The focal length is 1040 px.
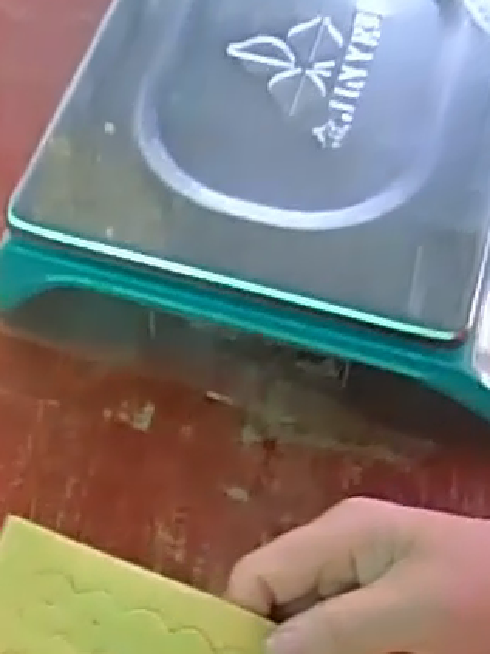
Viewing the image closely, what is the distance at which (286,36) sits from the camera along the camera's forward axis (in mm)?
595

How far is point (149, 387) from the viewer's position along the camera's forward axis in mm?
570

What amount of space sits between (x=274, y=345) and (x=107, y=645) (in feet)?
0.669

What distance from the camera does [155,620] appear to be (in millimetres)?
363

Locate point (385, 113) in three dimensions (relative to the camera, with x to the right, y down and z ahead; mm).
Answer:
(71, -107, 562)

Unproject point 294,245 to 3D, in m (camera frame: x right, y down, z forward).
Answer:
(0.024, -0.039, 0.526)

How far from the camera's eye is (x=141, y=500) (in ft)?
1.751

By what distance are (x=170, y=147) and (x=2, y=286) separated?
111 mm

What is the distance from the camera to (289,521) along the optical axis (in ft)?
1.764

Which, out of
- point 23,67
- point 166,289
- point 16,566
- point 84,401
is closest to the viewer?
point 16,566

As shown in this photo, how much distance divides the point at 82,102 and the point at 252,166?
9.4cm

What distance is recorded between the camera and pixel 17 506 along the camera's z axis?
1.724ft

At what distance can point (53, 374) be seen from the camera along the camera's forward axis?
56.5 cm

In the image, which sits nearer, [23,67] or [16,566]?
[16,566]

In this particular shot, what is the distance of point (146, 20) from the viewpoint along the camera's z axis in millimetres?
580

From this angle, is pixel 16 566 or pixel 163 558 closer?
pixel 16 566

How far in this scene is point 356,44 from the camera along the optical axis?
0.595m

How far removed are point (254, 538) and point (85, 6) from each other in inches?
17.31

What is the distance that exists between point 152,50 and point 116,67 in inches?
0.89

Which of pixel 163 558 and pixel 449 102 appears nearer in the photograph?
pixel 163 558

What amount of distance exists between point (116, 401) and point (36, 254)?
0.098 m

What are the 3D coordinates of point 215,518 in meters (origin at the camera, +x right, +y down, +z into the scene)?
(-0.015, 0.099, 0.532)

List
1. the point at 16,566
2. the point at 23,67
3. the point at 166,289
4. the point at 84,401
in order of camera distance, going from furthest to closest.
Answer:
the point at 23,67 → the point at 84,401 → the point at 166,289 → the point at 16,566
